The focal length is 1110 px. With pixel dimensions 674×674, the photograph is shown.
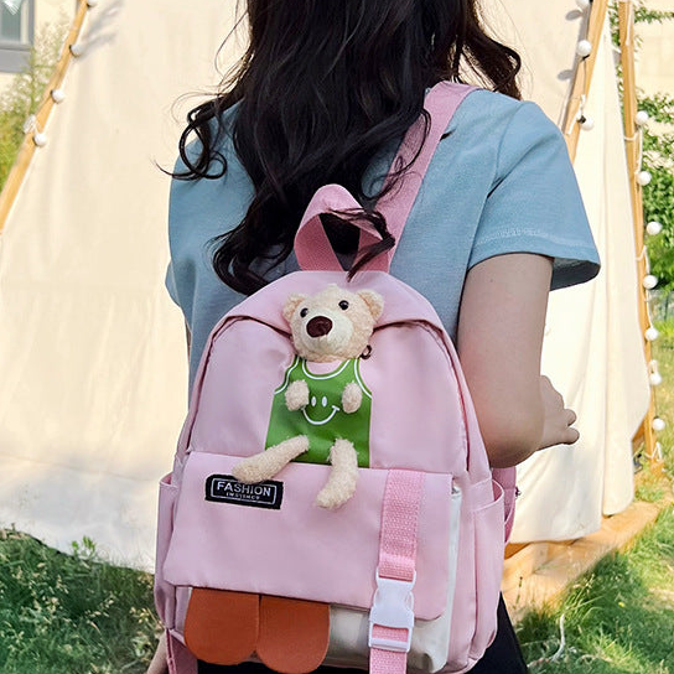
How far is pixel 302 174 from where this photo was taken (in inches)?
40.3

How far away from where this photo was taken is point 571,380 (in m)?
3.38

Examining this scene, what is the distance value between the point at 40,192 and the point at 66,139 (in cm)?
21

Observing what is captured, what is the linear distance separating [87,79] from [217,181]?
10.0 feet

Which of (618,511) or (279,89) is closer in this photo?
(279,89)

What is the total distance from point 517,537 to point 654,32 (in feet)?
49.4

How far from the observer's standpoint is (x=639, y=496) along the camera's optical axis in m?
4.53

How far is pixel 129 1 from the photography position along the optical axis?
398cm

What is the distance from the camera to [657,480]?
4704 mm

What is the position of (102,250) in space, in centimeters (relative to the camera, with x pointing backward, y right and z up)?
(-382, -81, 30)

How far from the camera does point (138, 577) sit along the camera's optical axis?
3448mm

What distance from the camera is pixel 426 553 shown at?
36.2 inches

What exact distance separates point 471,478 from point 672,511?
3747 mm

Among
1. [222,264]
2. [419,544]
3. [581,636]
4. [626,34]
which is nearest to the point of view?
[419,544]

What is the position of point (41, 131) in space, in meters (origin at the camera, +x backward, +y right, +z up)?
(-4.00, -1.07, 0.74)

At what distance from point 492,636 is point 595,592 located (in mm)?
2680

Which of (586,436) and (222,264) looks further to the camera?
(586,436)

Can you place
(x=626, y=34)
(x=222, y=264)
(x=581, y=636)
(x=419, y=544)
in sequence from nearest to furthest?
1. (x=419, y=544)
2. (x=222, y=264)
3. (x=581, y=636)
4. (x=626, y=34)

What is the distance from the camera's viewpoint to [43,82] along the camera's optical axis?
45.4ft

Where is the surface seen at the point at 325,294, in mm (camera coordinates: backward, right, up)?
(-953, -10, 37)

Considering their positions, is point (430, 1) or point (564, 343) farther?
point (564, 343)

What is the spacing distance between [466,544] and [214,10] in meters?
3.18

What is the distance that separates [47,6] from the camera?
1509cm
